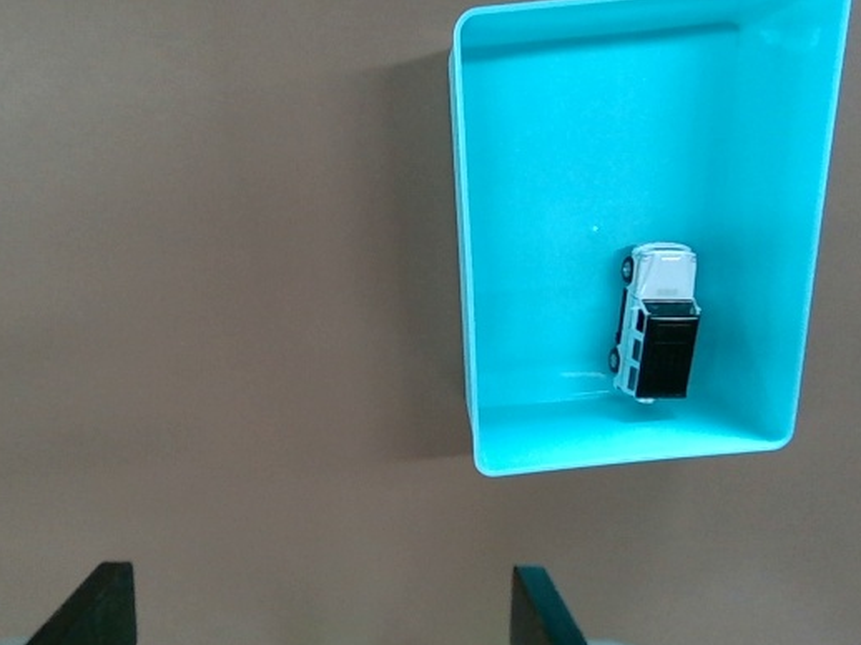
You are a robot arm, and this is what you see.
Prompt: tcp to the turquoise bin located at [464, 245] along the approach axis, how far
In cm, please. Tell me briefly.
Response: 27.9 cm.

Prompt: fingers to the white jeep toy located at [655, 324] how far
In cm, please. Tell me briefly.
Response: The white jeep toy located at [655, 324] is 42.0 cm away.

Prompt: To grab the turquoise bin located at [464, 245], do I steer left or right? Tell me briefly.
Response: Right.

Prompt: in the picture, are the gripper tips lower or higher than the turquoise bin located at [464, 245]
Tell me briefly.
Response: In the picture, the gripper tips appear lower than the turquoise bin located at [464, 245].

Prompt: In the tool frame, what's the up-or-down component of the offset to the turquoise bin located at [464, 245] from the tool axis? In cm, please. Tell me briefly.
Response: Move 9.6 cm up.

